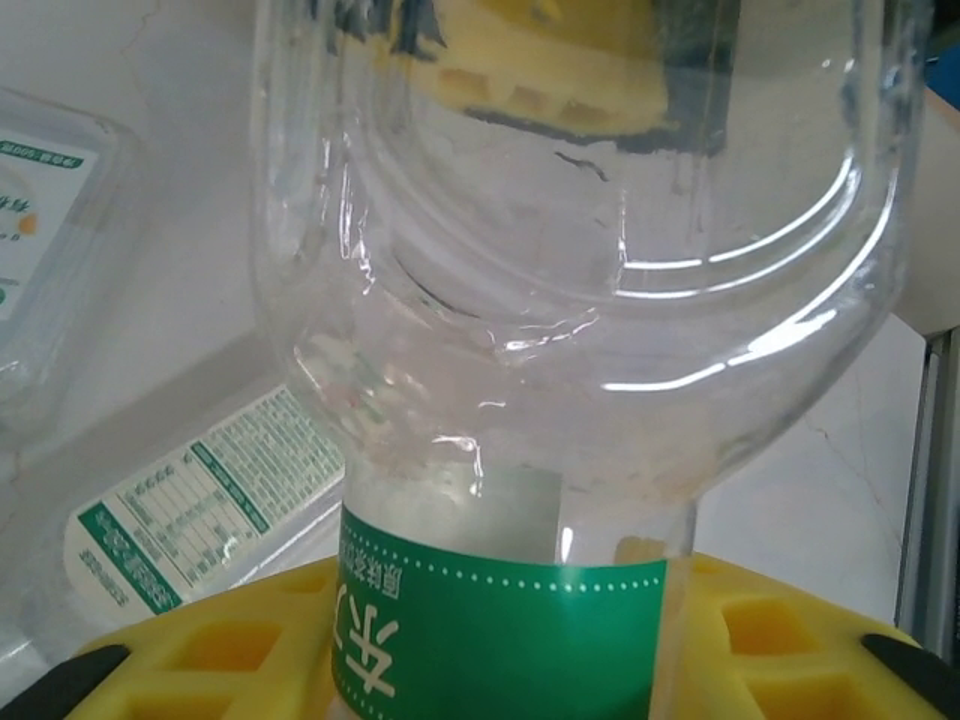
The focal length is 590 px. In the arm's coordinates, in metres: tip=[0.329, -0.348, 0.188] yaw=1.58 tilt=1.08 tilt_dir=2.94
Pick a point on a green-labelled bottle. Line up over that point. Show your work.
Green-labelled bottle: at (510, 638)
Where the gripper would land: (332, 680)
Gap right in the image ≈ -0.013 m (measured in the arm's xy plane; from this camera angle, the point appears right of the landing spot)
Gap up in the image ≈ -0.015 m (measured in the arm's xy plane; from this camera angle, the point appears above the landing spot)
Image right, in the arm's axes = (cos(yaw), sin(yaw)) = (cos(1.58), sin(1.58)) = (-0.009, 1.000)
Image up, in the arm's axes = (-sin(yaw), cos(yaw)) = (-1.000, -0.009)
Move = gap right × image right + gap up × image up = -0.013 × (-0.009, 1.000) + (-0.015) × (-1.000, -0.009) = (0.015, -0.013) m
New position = tip + move = (0.329, -0.348) + (0.015, -0.013) = (0.344, -0.361) m
Distance to move = √(0.015² + (-0.013)²) = 0.01985 m
Already lined up (within 0.02 m)? 0.01985 < 0.02, so yes
